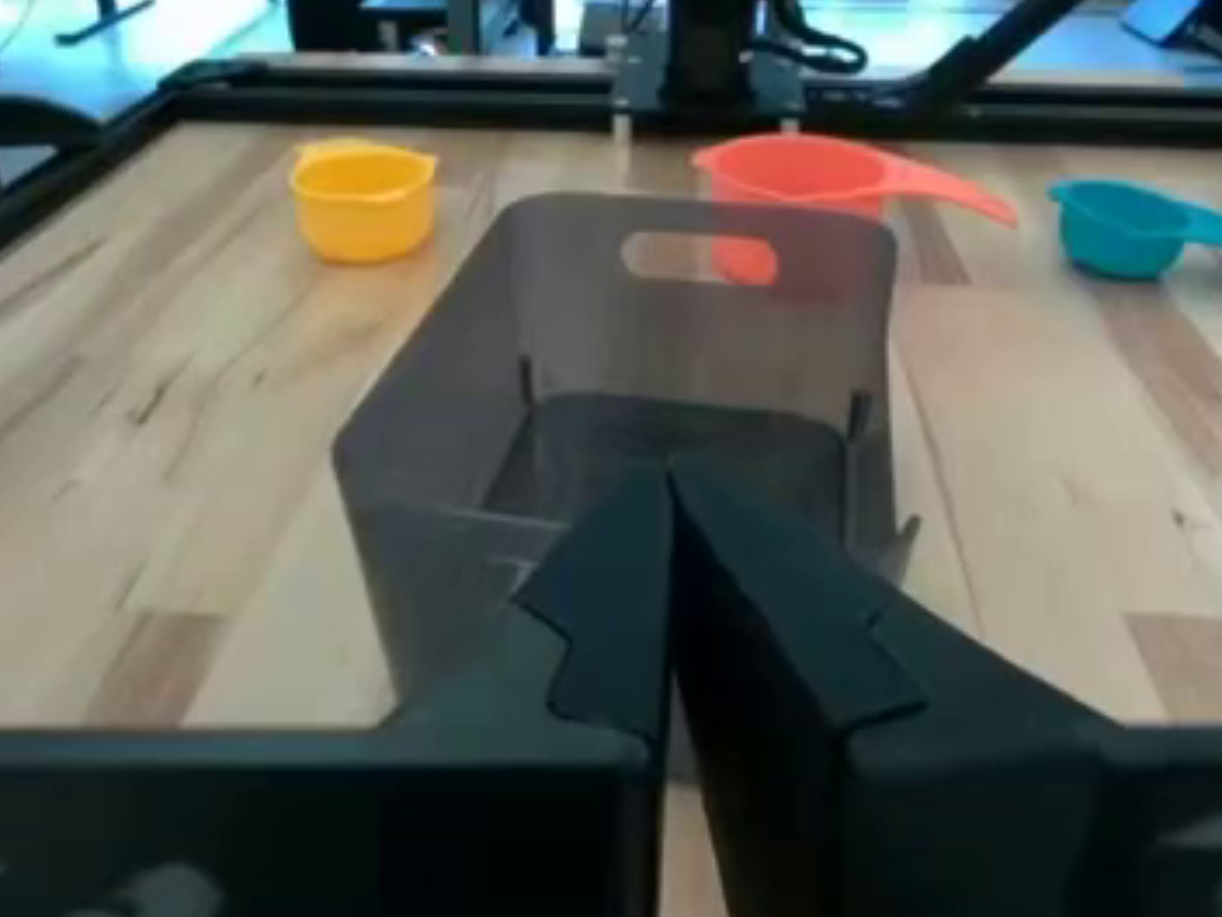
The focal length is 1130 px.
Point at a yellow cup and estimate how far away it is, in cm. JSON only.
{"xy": [362, 182], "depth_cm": 59.6}
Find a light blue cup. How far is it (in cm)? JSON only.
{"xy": [1136, 227], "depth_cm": 55.7}
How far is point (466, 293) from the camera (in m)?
0.375
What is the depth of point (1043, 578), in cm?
35.1
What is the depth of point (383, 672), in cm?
32.0
